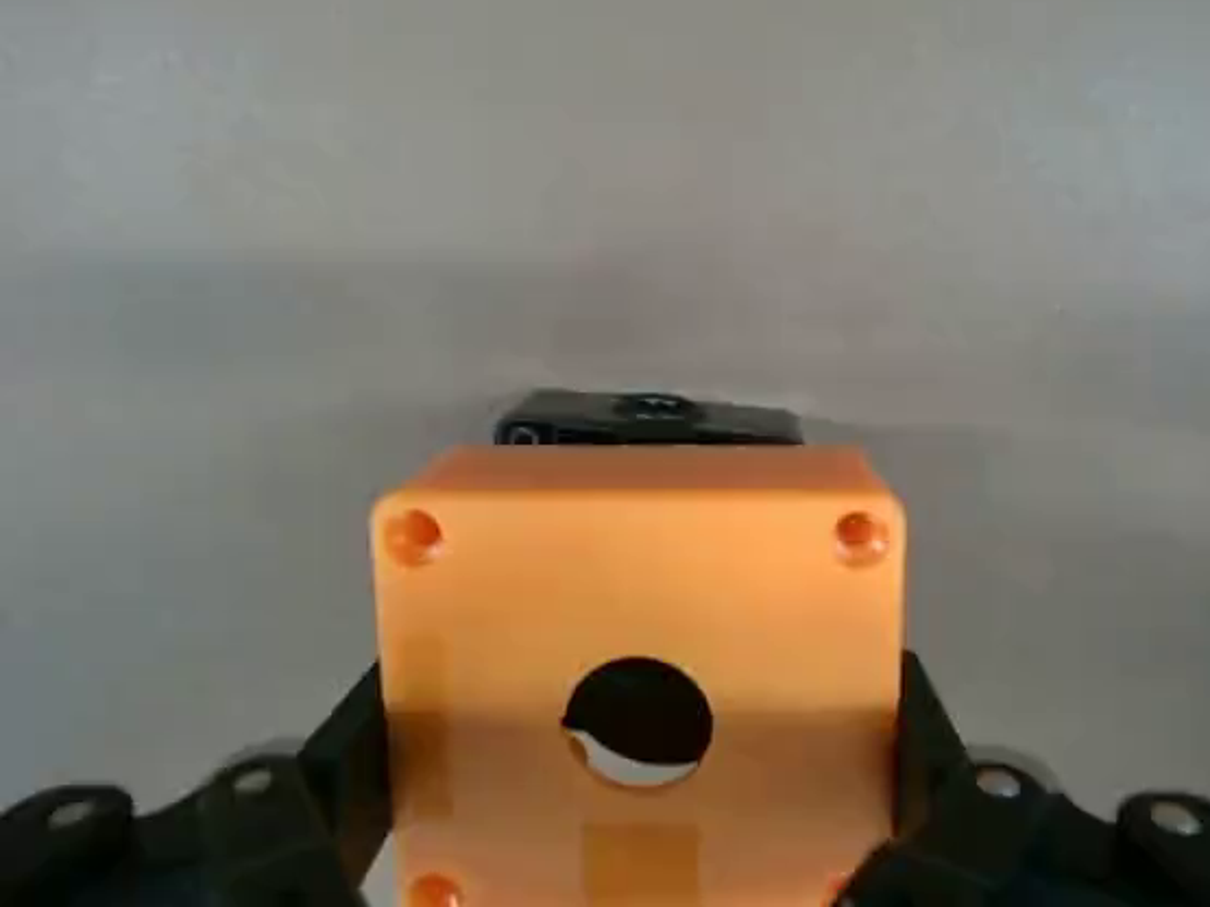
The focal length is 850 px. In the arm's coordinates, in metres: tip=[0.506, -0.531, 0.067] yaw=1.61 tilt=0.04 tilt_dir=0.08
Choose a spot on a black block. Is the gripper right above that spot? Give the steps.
Black block: pixel (648, 419)
Going straight down, the gripper lands at: (656, 670)
Gap right in the picture ≈ -0.004 m
Gap up in the picture ≈ 0.038 m
Picture right, in the arm's axes = (cos(yaw), sin(yaw)) = (cos(1.61), sin(1.61)) = (-0.039, 0.999)
Picture up, in the arm's axes = (-sin(yaw), cos(yaw)) = (-0.999, -0.039)
Move = gap right × picture right + gap up × picture up = -0.004 × (-0.039, 0.999) + 0.038 × (-0.999, -0.039) = (-0.038, -0.005) m
New position = tip + move = (0.506, -0.531) + (-0.038, -0.005) = (0.468, -0.536) m
Length of the move = √((-0.038)² + (-0.005)²) = 0.038 m
Lined up (within 0.02 m)? 0.038 ≥ 0.02, so no
